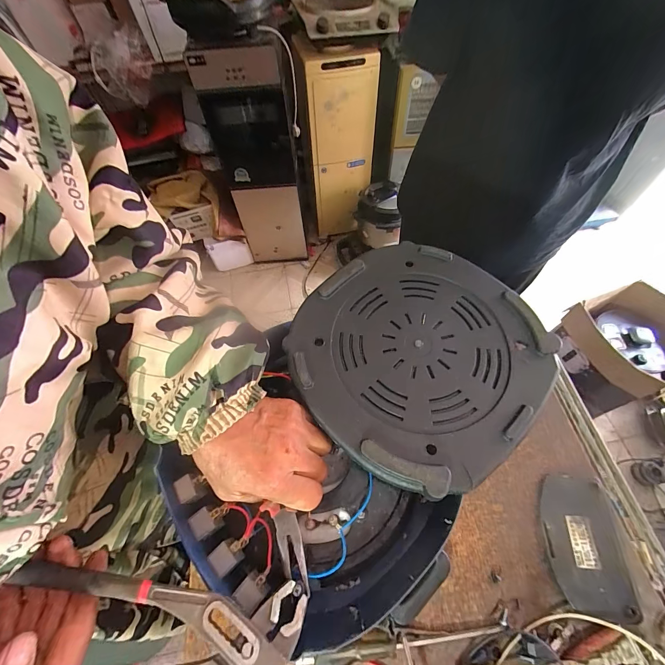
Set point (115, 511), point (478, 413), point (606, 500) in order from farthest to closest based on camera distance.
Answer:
point (606, 500), point (115, 511), point (478, 413)

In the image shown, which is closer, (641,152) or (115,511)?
(115,511)

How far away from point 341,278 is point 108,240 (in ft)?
0.743

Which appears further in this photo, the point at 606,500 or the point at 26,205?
the point at 606,500

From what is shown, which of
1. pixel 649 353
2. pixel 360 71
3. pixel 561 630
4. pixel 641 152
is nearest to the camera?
pixel 561 630

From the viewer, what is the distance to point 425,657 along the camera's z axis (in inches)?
14.88

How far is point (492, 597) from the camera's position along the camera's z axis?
0.400m

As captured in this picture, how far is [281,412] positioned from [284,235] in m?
1.320

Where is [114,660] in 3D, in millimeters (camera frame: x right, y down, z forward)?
(-450, 678, 648)

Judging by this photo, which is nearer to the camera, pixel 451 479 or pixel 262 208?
pixel 451 479

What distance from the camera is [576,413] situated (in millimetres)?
521

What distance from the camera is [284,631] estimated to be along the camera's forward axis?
0.225m

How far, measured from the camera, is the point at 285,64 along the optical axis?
1.050 meters

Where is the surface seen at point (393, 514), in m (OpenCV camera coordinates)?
(0.060, 0.178, 0.305)

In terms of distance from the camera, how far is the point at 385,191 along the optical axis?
50.57 inches

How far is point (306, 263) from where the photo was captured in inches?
63.88

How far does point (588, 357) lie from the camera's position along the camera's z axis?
3.837ft

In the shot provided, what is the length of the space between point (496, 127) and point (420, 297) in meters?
0.511

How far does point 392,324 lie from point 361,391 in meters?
0.082

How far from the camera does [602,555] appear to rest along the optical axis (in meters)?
0.406

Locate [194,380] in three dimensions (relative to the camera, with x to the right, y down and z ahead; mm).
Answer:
(-113, 40, 257)

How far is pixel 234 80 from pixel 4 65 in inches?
36.19

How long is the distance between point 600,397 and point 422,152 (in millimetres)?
1131
